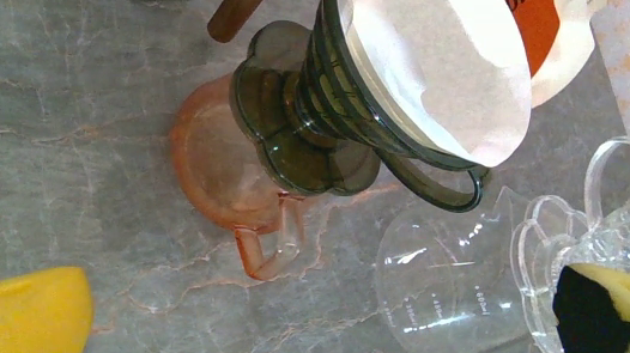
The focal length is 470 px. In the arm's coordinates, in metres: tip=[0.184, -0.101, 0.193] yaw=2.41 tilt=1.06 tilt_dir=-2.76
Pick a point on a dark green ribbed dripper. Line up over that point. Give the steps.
Dark green ribbed dripper: at (333, 116)
Where the gripper would land: (91, 322)
Gap right in the image ≈ 0.048 m
Gap up in the image ≈ 0.072 m
Image right, in the arm's axes = (cos(yaw), sin(yaw)) = (cos(2.41), sin(2.41)) = (-0.744, 0.668)
Image up, in the arm's axes = (-sin(yaw), cos(yaw)) = (-0.668, -0.744)
Move = gap right × image right + gap up × image up = 0.048 × (-0.744, 0.668) + 0.072 × (-0.668, -0.744) = (-0.084, -0.022) m
New position = tip + move = (0.184, -0.101) + (-0.084, -0.022) = (0.100, -0.123) m
Distance to move = √((-0.084)² + (-0.022)²) = 0.087 m
Lined up before moving (within 0.02 m)? 0.087 ≥ 0.02, so no
